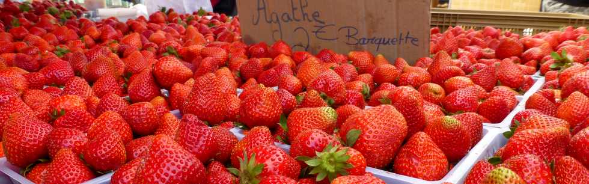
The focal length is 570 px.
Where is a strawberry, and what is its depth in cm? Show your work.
Position in the image: (265, 162)
Edges: (229, 168), (298, 163)
Size in the image = √((298 - 229)² + (168 - 163)²) = 69 px
True size ≈ 3.8 cm
Depth = focal length × true size / size in the image = 570 × 3.8 / 69 = 31.4 cm
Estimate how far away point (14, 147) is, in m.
0.371
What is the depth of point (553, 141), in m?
0.335
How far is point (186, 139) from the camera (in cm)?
34.0
